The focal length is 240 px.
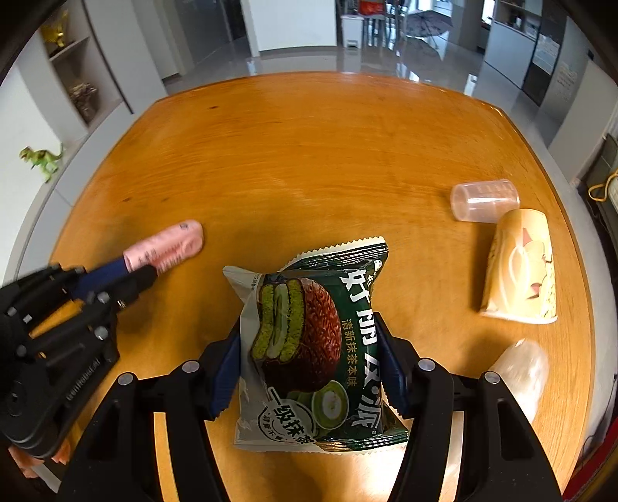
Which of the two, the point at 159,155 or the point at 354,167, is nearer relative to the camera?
the point at 354,167

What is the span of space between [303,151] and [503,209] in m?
0.19

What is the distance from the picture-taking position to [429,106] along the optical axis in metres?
0.26

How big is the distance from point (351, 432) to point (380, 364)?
0.03m

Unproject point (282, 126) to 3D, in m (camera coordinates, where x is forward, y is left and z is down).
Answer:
(0.243, 0.030, -0.158)

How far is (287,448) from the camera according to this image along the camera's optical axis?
2.75 inches

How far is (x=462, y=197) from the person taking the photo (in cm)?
16.2

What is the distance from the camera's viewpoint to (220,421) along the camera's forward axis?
12.1cm

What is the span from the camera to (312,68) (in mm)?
1334

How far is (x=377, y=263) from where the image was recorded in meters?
0.10

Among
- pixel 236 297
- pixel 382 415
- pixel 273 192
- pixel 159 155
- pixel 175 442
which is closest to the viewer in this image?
pixel 175 442

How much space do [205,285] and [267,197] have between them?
0.09m

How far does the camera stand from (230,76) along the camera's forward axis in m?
1.39

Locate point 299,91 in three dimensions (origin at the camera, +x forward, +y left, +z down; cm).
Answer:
(28.6, 1.5, -25.3)

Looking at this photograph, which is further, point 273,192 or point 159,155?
point 159,155

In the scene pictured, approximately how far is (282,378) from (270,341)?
1.5cm

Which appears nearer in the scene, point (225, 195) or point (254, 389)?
point (254, 389)

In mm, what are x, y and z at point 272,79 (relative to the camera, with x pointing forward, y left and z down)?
(322, 64, -319)

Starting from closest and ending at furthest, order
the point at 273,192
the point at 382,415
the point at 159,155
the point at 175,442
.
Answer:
1. the point at 175,442
2. the point at 382,415
3. the point at 273,192
4. the point at 159,155

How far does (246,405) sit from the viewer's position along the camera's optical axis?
3.14 inches

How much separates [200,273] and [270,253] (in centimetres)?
5.7

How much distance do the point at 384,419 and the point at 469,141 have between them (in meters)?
0.31

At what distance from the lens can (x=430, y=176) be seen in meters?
0.20
